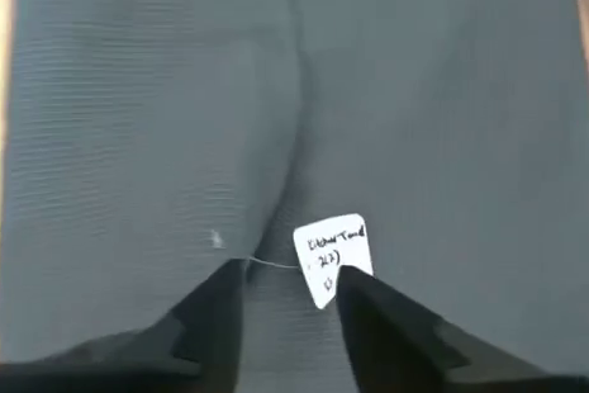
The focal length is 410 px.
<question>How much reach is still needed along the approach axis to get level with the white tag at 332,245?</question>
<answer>The gripper's remaining advance to be level with the white tag at 332,245 is 8.8 cm.</answer>
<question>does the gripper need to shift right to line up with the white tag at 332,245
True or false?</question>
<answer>True</answer>
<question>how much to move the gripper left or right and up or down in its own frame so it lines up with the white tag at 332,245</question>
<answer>Aligning the claw with the white tag at 332,245 in the gripper frame takes 2.7 cm to the right and 3.2 cm down.</answer>
